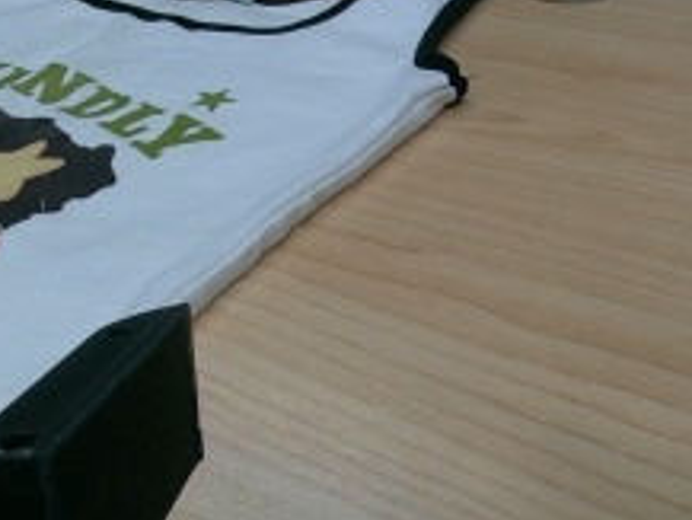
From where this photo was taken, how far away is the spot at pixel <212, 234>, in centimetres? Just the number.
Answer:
21.1
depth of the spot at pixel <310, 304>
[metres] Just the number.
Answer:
0.189
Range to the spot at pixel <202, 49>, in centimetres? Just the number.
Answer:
32.8
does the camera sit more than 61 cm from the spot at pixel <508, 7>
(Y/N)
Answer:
N.
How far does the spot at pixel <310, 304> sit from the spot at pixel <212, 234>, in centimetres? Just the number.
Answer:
4.2
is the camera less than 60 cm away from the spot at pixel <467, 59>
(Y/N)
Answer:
Y.
